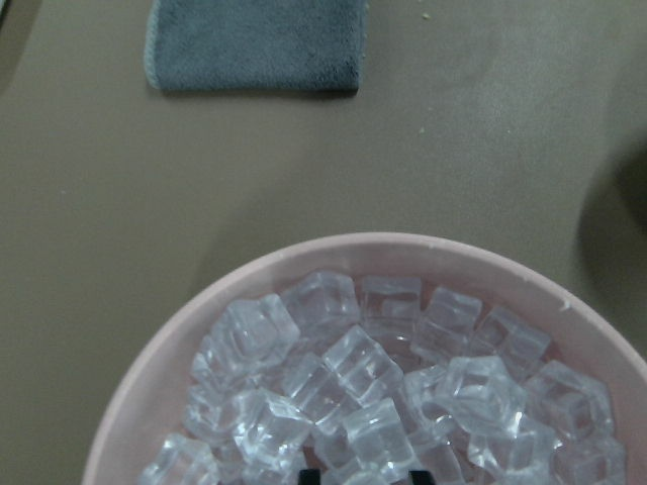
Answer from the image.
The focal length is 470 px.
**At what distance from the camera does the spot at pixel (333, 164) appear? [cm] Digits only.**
26.4

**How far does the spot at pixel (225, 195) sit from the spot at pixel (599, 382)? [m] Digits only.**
0.199

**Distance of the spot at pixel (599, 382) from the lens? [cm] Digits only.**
16.0

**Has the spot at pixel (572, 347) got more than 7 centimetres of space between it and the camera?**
Yes.

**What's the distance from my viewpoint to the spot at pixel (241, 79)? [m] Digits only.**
0.264

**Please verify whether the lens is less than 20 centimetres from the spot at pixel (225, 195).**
No.

